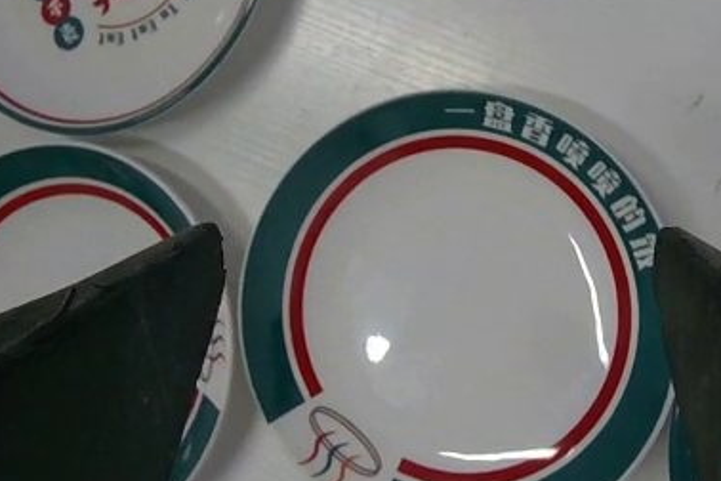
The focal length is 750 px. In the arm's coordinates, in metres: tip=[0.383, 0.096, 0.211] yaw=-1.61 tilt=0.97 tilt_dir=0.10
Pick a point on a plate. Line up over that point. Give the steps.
Plate: pixel (453, 340)
Spot straight below the gripper: (542, 226)
Gap right in the picture: about -0.041 m
Gap up in the picture: about -0.052 m
Picture right, in the arm's axes = (cos(yaw), sin(yaw)) = (cos(-1.61), sin(-1.61)) = (-0.039, -0.999)
Picture up, in the arm's axes = (-sin(yaw), cos(yaw)) = (0.999, -0.039)
Move = gap right * picture right + gap up * picture up = -0.041 * (-0.039, -0.999) + (-0.052) * (0.999, -0.039) = (-0.050, 0.043) m
Goal = tip + move = (0.383, 0.096) + (-0.050, 0.043) = (0.333, 0.139) m
Distance to move = sqrt((-0.050)^2 + 0.043^2) = 0.066 m
Already lined up (within 0.02 m)? 0.066 >= 0.02, so no
